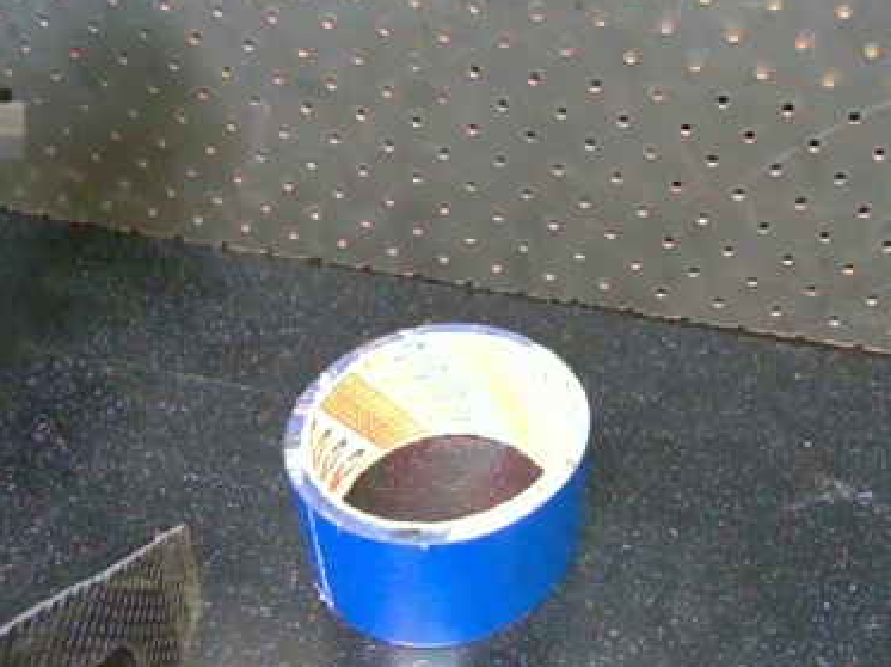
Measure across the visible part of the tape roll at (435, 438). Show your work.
True size ≈ 9.9 cm
Edges: (437, 326), (437, 646)
Size in the image = 646 - 326 = 320 px
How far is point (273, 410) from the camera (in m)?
0.301
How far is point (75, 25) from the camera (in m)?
0.352
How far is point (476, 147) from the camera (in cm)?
33.8
